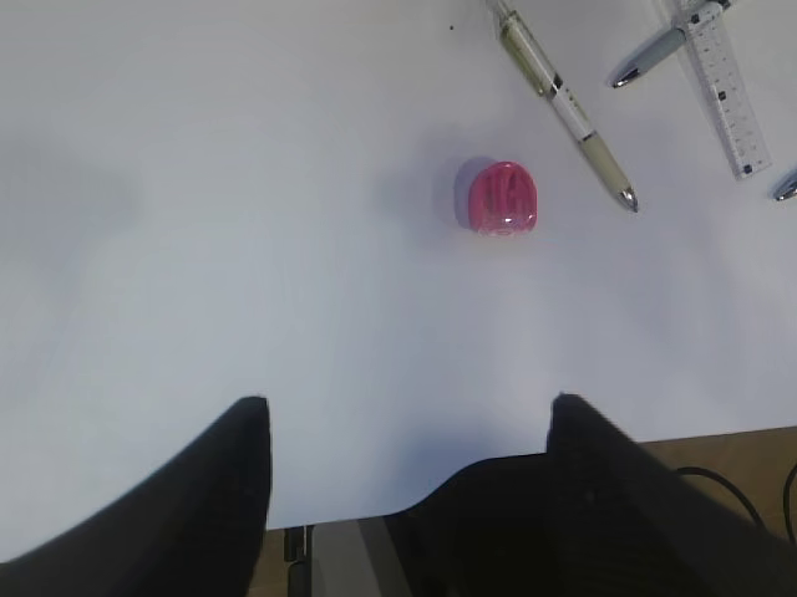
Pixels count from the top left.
Determine the displacement, expressed in the gripper frame, that brings the fingertips to the ruler. Measure in cm. No need to be exact. Number only. Use signs: + is right and up and forward.
[18, 8, 31]
aligned with the pink pencil sharpener within 2.6 centimeters?
no
Along the approach direction, how far must the gripper still advance to reach the pink pencil sharpener? Measure in cm. No need to be exact. Number only.
24
